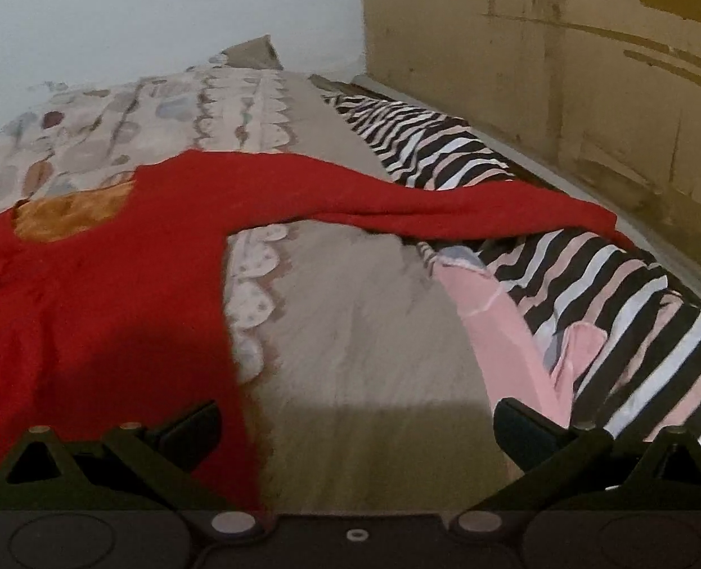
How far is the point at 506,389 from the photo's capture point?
25.1 cm

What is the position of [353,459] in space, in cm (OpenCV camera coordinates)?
(0.1, 8.2, 18.6)

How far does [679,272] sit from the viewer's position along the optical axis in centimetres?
40.4

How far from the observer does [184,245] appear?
0.328 meters

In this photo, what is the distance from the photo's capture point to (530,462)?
101mm

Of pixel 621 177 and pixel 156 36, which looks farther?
pixel 156 36

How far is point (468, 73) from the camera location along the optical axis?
0.834 m

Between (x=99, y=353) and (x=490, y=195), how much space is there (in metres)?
0.388

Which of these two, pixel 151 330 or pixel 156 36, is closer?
pixel 151 330

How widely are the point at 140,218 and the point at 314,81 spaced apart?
1.068 metres

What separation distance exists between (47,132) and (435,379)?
26.66 inches

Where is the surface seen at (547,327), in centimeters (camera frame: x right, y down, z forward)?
(15.3, 3.2, 30.1)

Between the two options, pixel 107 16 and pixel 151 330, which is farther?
pixel 107 16

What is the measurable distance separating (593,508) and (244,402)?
18.5 centimetres

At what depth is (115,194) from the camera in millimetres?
423

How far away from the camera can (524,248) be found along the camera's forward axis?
378 millimetres

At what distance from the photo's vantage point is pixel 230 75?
655 mm

